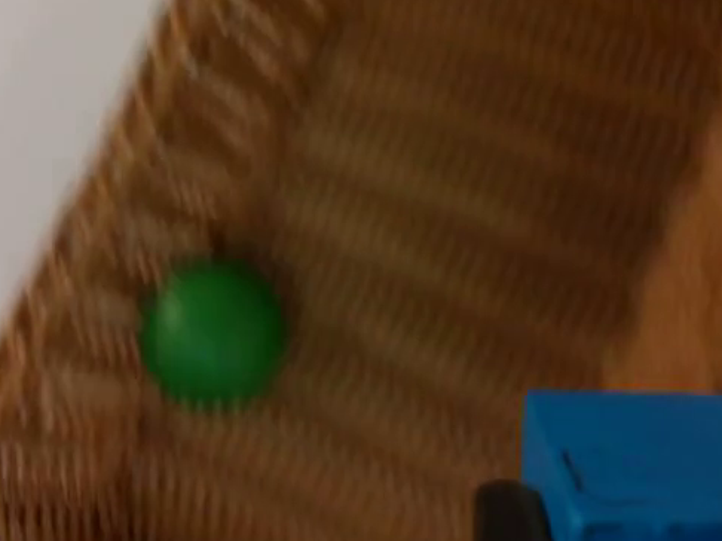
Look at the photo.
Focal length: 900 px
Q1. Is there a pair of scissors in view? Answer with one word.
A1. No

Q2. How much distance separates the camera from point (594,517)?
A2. About 3.9 in.

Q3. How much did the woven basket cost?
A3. The photo can't show what the basket cost, so I can't tell.

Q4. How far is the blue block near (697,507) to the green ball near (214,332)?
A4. About 7.1 in, straight-line.

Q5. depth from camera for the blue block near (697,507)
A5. 3.9 in or so.

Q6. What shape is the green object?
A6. The green object is round, like a ball.

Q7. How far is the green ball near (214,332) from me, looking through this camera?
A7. It's 10.3 in away.

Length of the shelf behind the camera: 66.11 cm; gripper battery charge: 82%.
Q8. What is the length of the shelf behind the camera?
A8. The shelf behind the camera is 66.11 cm long.

